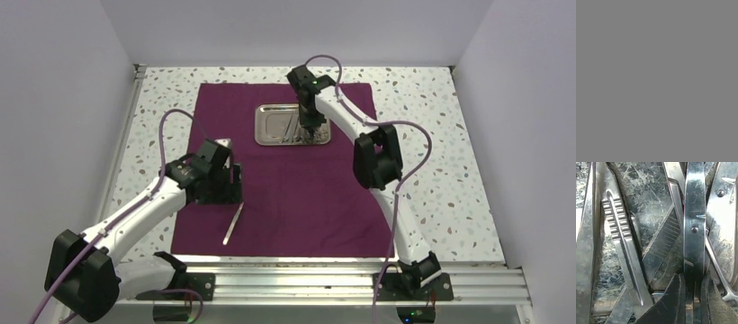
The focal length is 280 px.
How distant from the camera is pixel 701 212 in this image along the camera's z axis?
12.2cm

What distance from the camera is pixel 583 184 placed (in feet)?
0.437

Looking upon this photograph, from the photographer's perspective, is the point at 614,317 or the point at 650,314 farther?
the point at 614,317

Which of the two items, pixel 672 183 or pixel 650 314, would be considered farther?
pixel 672 183

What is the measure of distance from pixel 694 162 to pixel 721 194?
2.2 centimetres

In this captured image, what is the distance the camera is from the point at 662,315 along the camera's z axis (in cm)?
9.0

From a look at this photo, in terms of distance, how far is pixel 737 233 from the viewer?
0.138 m

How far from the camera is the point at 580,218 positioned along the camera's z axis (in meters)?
0.140

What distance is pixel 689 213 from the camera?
123 mm

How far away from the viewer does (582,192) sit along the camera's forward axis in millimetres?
135

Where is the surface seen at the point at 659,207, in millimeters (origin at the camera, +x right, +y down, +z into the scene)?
(1, -17, 135)

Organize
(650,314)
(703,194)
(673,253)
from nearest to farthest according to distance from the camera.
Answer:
(650,314) → (703,194) → (673,253)

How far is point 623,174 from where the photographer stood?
0.427ft

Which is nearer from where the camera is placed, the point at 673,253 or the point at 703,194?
the point at 703,194

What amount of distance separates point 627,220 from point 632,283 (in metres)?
0.036

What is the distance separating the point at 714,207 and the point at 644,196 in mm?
34

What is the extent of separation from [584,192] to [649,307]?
7.1cm

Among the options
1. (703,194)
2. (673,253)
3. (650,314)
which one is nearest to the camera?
(650,314)

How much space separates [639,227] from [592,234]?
24mm

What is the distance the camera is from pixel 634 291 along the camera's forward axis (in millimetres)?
155

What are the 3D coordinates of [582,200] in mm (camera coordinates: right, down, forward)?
(-34, -20, 136)

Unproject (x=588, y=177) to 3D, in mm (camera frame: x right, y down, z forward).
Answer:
(-30, -30, 131)
